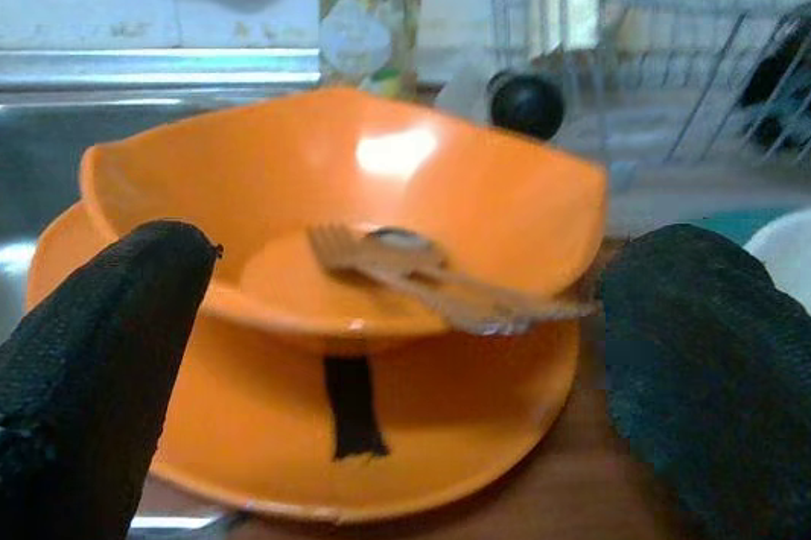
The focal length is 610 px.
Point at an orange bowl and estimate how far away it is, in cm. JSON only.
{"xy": [259, 172], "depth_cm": 30.5}
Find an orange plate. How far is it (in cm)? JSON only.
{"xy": [238, 431], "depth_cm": 19.5}
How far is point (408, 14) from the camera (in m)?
0.465
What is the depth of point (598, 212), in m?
0.225
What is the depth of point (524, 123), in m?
0.375
